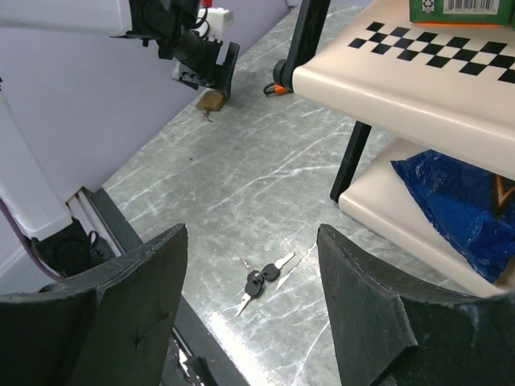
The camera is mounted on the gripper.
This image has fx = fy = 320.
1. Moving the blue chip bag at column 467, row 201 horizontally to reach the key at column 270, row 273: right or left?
left
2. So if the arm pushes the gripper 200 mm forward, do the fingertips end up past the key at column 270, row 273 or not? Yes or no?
yes
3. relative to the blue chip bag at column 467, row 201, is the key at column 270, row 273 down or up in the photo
down
